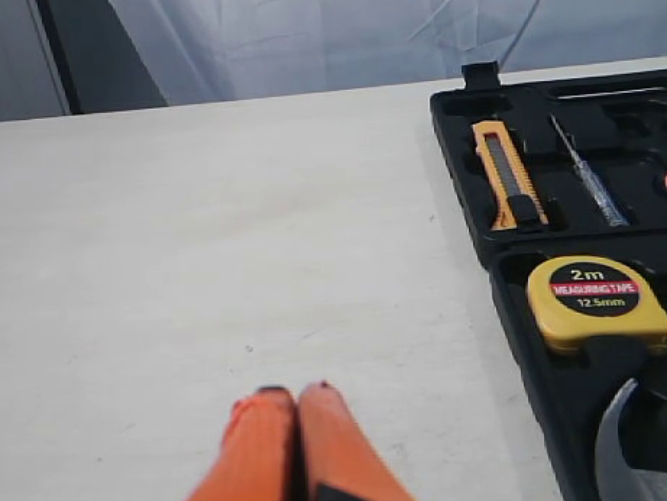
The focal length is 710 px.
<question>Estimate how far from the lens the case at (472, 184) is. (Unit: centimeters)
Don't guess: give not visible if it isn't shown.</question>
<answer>50.5 centimetres.</answer>
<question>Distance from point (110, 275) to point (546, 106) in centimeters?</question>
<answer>37.7 centimetres.</answer>
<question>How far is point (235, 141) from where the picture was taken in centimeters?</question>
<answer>64.1 centimetres.</answer>
